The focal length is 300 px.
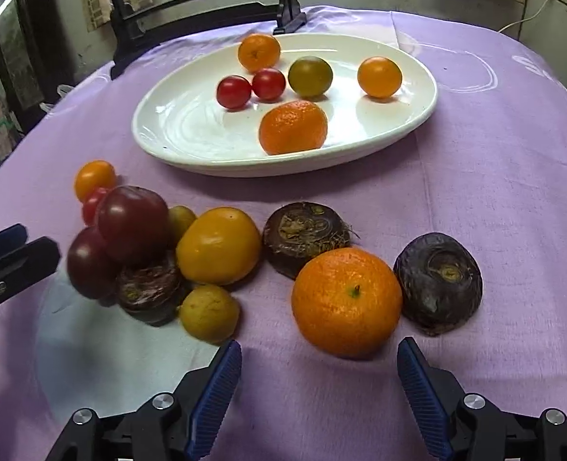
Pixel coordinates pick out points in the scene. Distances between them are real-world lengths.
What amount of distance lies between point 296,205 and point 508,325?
0.122m

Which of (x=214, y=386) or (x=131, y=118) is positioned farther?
(x=131, y=118)

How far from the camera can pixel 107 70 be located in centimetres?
48.8

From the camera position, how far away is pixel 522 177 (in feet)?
0.519

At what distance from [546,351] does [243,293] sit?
156mm

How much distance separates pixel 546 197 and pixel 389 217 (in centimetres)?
12.1

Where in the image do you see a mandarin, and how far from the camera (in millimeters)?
(347,301), 100 millimeters

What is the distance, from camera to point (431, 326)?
105 millimetres

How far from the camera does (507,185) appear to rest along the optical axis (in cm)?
15.6

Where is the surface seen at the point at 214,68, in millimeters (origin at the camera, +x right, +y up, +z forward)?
(-81, 183, 295)

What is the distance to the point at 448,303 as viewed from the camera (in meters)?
0.104

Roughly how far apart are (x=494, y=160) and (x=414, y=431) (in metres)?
0.186

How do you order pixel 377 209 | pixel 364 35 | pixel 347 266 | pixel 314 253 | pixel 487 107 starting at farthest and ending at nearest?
pixel 364 35 > pixel 487 107 > pixel 377 209 > pixel 314 253 > pixel 347 266

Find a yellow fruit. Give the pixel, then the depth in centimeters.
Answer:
[219, 246], 12.9 centimeters

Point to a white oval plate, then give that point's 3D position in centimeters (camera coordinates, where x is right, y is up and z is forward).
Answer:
[174, 131], at (-9.5, 8.6, 23.6)

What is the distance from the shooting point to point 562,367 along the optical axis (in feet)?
0.273

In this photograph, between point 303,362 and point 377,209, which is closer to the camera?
point 303,362

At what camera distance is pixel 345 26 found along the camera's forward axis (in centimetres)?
37.8

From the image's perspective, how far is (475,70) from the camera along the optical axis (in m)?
0.261

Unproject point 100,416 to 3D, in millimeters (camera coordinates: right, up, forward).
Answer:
(-101, -91, 111)
